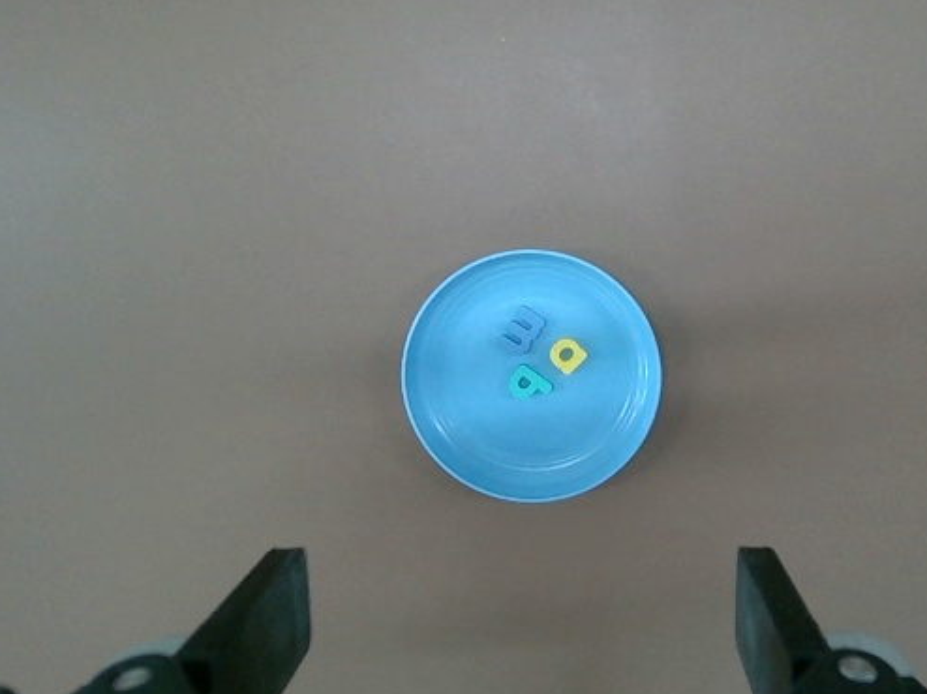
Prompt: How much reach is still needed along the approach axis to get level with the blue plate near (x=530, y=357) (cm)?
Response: 40.4 cm

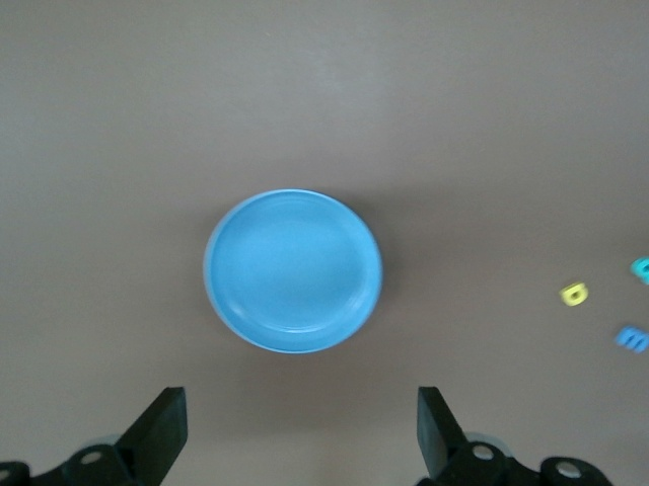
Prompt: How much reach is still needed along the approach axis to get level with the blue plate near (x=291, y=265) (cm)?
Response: 29.8 cm

